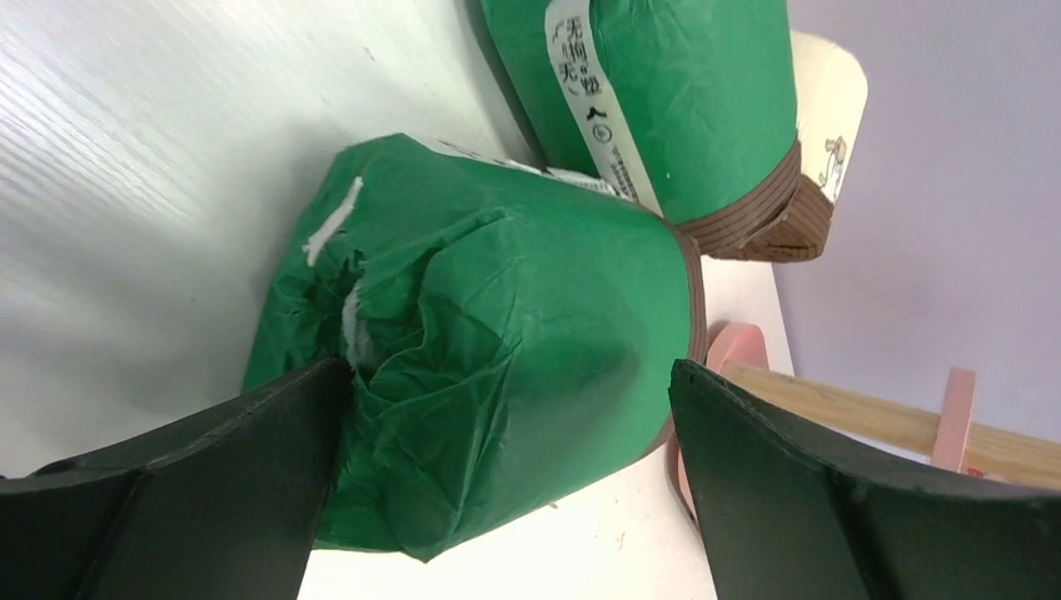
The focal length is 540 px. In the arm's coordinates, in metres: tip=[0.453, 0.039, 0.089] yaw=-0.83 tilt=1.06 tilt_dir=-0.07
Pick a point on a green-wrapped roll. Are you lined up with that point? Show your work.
Green-wrapped roll: pixel (653, 80)
Spot straight below the gripper: (508, 368)
Gap right in the image ≈ 0.076 m
Gap up in the image ≈ 0.083 m
Image right, in the arm's axes = (cos(yaw), sin(yaw)) = (cos(-0.83), sin(-0.83)) = (0.675, -0.738)
Image up, in the arm's axes = (-sin(yaw), cos(yaw)) = (0.738, 0.675)
Move = gap right × image right + gap up × image up = 0.076 × (0.675, -0.738) + 0.083 × (0.738, 0.675) = (0.113, 0.000) m
Goal = tip + move = (0.453, 0.039) + (0.113, 0.000) = (0.566, 0.039) m
Length of the move = √(0.113² + 0.000²) = 0.113 m
Lined up (within 0.02 m)? 0.113 ≥ 0.02, so no
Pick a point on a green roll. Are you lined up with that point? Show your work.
Green roll: pixel (498, 288)
Spot straight below the gripper: (508, 368)
Gap right in the image ≈ -0.020 m
Gap up in the image ≈ 0.027 m
Image right, in the arm's axes = (cos(yaw), sin(yaw)) = (cos(-0.83), sin(-0.83)) = (0.675, -0.738)
Image up, in the arm's axes = (-sin(yaw), cos(yaw)) = (0.738, 0.675)
Move = gap right × image right + gap up × image up = -0.020 × (0.675, -0.738) + 0.027 × (0.738, 0.675) = (0.006, 0.033) m
Goal = tip + move = (0.453, 0.039) + (0.006, 0.033) = (0.459, 0.072) m
Length of the move = √(0.006² + 0.033²) = 0.034 m
Lined up (within 0.02 m)? 0.034 ≥ 0.02, so no
